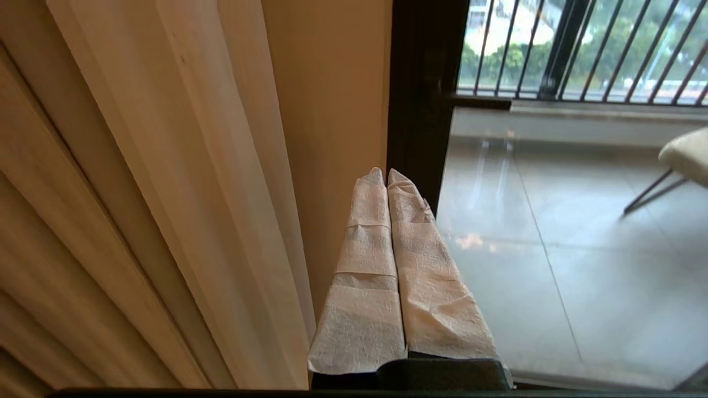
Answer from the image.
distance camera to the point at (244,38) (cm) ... 36
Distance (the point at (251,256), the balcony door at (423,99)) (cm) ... 34
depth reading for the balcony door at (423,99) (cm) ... 54
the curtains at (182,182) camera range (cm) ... 41
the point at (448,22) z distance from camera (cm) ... 47
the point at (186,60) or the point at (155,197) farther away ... point at (155,197)
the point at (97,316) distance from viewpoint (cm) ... 58
